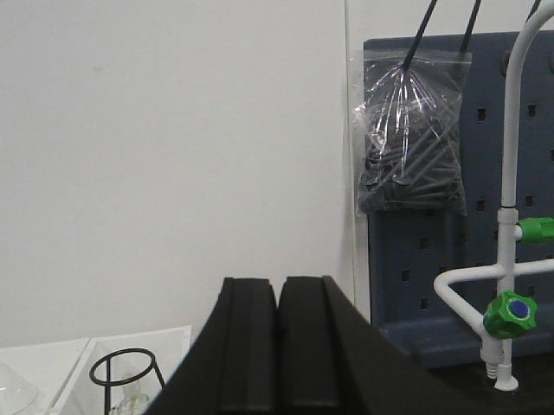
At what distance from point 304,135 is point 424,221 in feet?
0.851

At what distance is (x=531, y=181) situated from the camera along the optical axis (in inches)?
29.87

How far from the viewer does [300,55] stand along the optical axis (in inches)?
27.91

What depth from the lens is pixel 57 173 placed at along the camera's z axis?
2.278ft

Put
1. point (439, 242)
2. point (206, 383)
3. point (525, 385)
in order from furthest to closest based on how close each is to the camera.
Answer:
point (439, 242) > point (525, 385) > point (206, 383)

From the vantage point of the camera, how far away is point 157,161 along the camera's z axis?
709mm

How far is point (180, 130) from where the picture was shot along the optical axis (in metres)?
0.705

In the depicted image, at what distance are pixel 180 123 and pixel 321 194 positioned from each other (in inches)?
10.64

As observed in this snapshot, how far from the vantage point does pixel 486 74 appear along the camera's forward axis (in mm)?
718

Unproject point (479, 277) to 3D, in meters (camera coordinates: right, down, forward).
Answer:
(0.293, 0.123, 0.624)

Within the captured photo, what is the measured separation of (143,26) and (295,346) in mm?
692

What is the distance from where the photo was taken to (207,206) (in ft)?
2.393

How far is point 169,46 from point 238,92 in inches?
5.10

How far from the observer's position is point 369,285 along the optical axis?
0.773 m

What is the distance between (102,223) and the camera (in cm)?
71.4

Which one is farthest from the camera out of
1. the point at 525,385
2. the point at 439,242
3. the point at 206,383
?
the point at 439,242

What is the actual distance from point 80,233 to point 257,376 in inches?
28.15

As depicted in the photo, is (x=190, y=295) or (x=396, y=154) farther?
(x=190, y=295)

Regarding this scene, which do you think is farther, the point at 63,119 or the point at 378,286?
the point at 378,286

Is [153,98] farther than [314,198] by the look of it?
No

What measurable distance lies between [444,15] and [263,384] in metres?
0.782

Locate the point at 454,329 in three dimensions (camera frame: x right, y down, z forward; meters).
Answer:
(0.309, 0.237, 0.748)

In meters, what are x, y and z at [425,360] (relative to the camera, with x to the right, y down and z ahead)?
(0.241, 0.271, 0.698)
